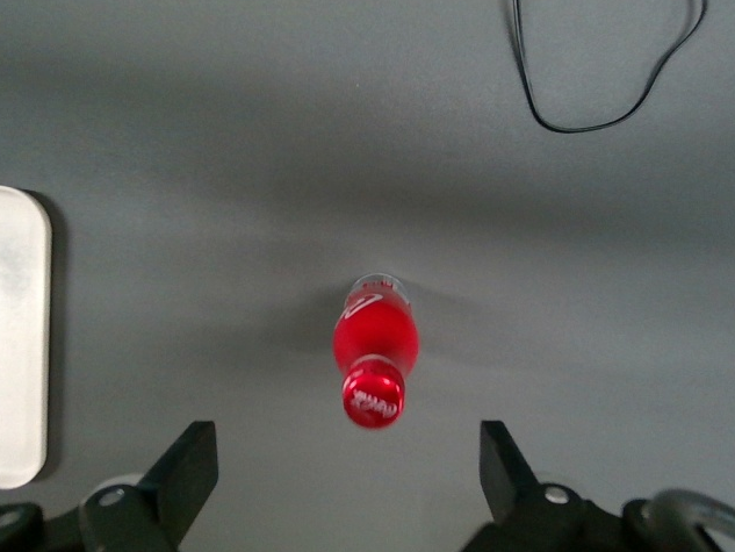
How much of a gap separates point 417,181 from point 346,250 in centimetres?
7.9

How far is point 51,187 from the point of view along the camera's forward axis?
365 millimetres

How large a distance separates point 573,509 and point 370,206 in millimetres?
292

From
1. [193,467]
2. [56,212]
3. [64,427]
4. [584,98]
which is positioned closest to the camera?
[193,467]

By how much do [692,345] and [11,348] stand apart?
1.921ft

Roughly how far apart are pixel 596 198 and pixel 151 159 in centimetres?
35.9

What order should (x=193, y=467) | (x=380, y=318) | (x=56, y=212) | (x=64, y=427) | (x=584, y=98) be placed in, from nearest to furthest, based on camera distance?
(x=193, y=467)
(x=380, y=318)
(x=584, y=98)
(x=56, y=212)
(x=64, y=427)

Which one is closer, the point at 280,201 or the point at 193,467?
the point at 193,467

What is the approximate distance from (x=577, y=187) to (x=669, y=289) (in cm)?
11.7

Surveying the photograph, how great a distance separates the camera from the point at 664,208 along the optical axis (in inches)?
13.99

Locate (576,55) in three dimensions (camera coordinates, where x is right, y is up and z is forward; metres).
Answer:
(0.160, 0.169, 0.338)

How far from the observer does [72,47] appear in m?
0.347

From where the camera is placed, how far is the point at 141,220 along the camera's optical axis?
0.368 meters

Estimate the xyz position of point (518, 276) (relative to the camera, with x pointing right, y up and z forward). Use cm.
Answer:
(12.4, 0.0, 36.7)

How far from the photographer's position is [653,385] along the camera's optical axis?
38.0 centimetres

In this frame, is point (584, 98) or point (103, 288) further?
point (103, 288)

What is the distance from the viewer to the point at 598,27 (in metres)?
0.335

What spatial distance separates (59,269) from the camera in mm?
377

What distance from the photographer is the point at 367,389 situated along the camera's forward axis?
0.628ft

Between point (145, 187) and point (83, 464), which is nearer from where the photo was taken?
point (145, 187)

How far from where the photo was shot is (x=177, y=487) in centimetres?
11.5

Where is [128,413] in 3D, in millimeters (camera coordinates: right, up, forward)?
(-213, -122, 397)

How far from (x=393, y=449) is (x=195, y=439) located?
0.977 feet
